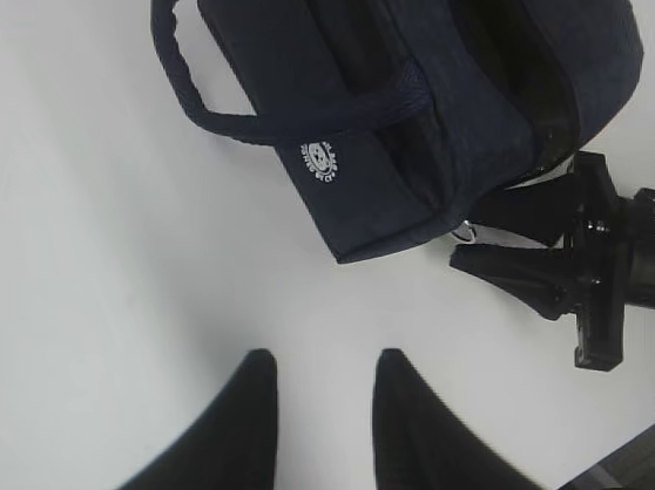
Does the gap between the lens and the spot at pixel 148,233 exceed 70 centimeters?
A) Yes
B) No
B
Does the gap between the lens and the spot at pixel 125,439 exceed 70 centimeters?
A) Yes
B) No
B
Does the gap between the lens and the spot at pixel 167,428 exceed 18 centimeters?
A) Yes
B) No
A
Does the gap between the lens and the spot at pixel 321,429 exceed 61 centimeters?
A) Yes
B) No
B
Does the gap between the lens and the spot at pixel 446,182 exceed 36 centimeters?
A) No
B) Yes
A
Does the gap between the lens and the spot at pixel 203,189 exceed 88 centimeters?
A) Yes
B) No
B
